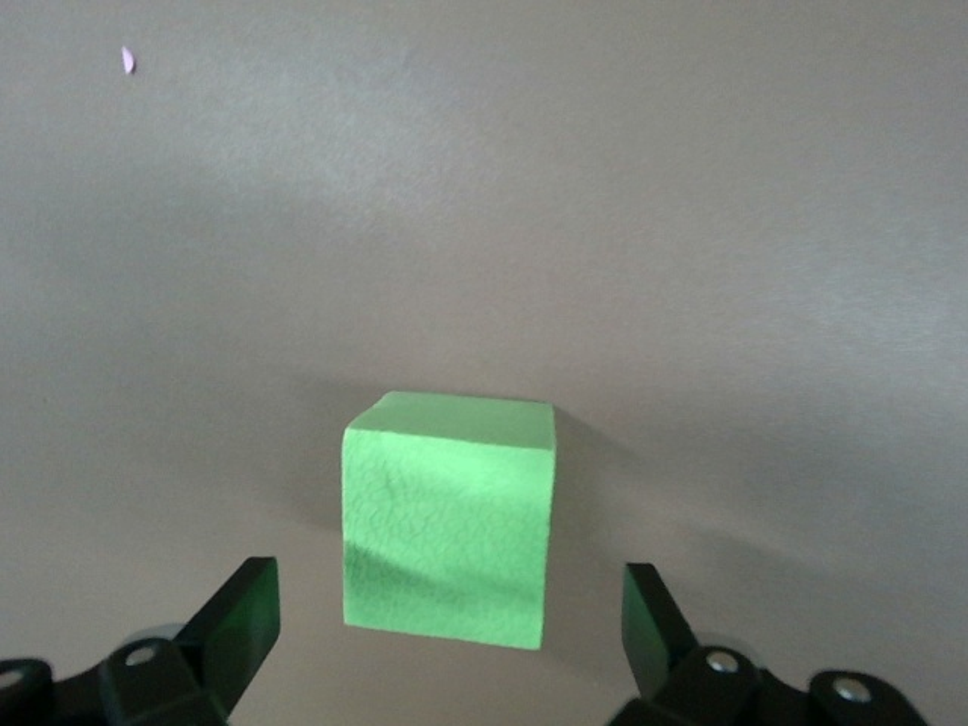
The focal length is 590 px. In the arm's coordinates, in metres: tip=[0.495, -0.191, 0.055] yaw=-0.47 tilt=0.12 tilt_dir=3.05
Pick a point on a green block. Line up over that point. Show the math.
Green block: pixel (445, 516)
Where the gripper would land: (452, 588)
Gap right in the image ~ -0.001 m
Gap up in the image ~ 0.021 m
Image right, in the arm's axes = (cos(yaw), sin(yaw)) = (cos(-0.47), sin(-0.47)) = (0.892, -0.453)
Image up, in the arm's axes = (-sin(yaw), cos(yaw)) = (0.453, 0.892)
Move = gap right * image right + gap up * image up = -0.001 * (0.892, -0.453) + 0.021 * (0.453, 0.892) = (0.009, 0.019) m
New position = tip + move = (0.495, -0.191) + (0.009, 0.019) = (0.504, -0.172) m
Length of the move = sqrt(0.009**2 + 0.019**2) = 0.021 m
Lined up before moving (within 0.02 m)? 0.021 >= 0.02, so no
